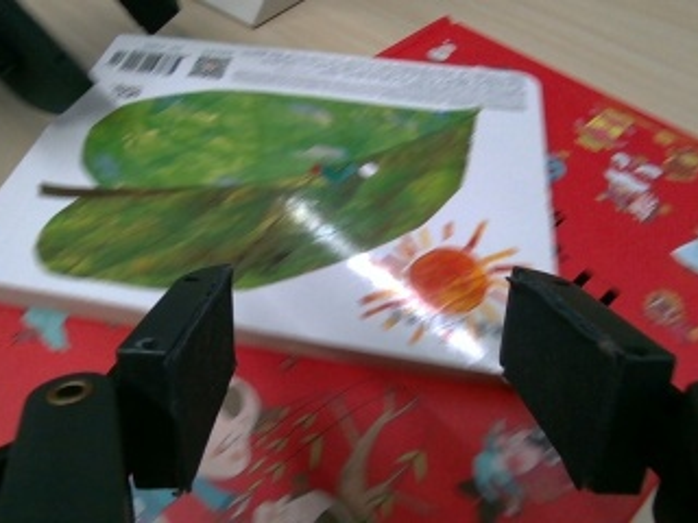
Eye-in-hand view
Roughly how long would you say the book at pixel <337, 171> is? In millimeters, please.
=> 176
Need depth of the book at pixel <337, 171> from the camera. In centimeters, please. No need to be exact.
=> 16
